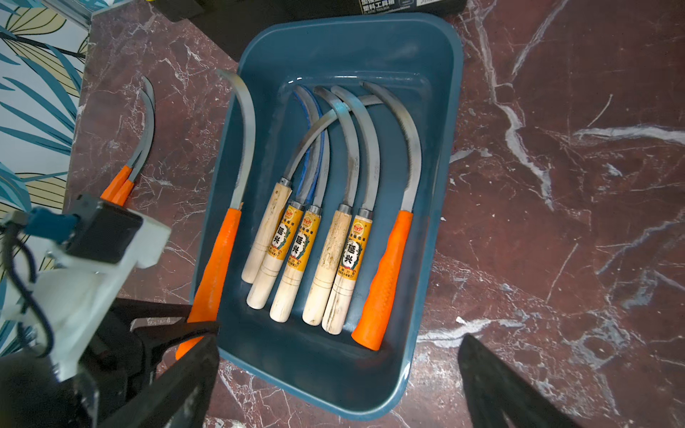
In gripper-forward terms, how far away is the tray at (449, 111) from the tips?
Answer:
16.1 centimetres
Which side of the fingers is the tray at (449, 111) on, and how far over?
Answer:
right 9.6 centimetres
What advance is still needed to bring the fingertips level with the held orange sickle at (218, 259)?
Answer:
12.5 centimetres
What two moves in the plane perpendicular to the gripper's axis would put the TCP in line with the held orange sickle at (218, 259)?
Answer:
left 11.6 centimetres / down 5.5 centimetres
